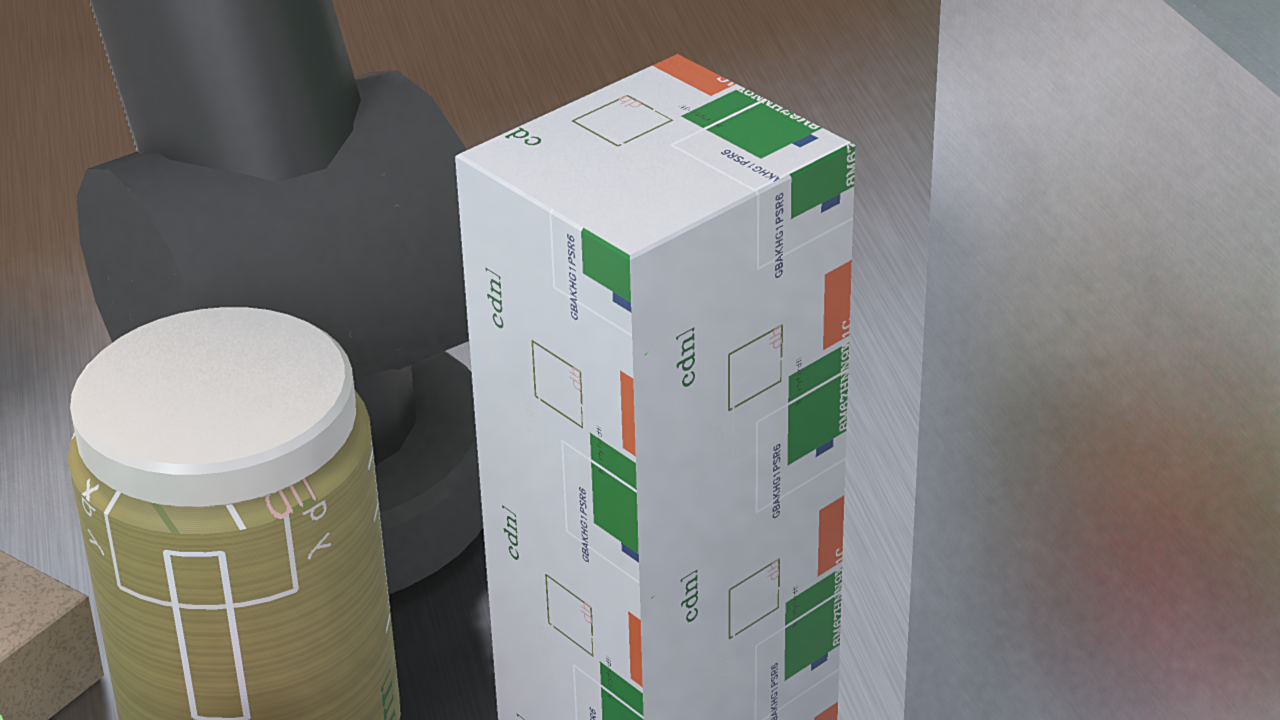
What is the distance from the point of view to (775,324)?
0.645 metres

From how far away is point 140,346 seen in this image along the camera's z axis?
0.725 m

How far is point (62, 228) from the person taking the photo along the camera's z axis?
1034mm

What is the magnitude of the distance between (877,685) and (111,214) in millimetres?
285

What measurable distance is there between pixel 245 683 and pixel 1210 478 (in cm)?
34.9

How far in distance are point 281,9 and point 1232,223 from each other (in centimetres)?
41.6

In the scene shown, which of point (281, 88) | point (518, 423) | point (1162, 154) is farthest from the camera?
point (281, 88)

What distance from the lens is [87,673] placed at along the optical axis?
2.639 feet

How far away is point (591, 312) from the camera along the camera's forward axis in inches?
24.29

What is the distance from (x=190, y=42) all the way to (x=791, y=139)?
224 millimetres

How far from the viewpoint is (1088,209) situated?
47.6cm

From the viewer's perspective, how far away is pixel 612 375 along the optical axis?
0.621 m

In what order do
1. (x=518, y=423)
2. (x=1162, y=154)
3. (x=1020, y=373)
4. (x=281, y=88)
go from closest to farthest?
(x=1162, y=154)
(x=1020, y=373)
(x=518, y=423)
(x=281, y=88)

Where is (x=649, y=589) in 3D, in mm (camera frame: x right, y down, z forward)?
(2, 60, 657)

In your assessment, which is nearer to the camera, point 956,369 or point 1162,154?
point 1162,154

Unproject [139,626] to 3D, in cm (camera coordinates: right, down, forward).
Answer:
(-14.2, 7.6, 71.4)

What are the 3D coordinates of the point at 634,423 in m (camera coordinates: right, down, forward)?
(-0.001, 0.016, 0.623)

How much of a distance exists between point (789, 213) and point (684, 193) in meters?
0.029

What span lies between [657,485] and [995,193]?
6.24 inches

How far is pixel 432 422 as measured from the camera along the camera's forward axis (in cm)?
86.2

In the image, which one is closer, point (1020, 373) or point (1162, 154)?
point (1162, 154)

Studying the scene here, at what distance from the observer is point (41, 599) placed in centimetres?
79.0

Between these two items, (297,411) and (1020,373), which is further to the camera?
(297,411)
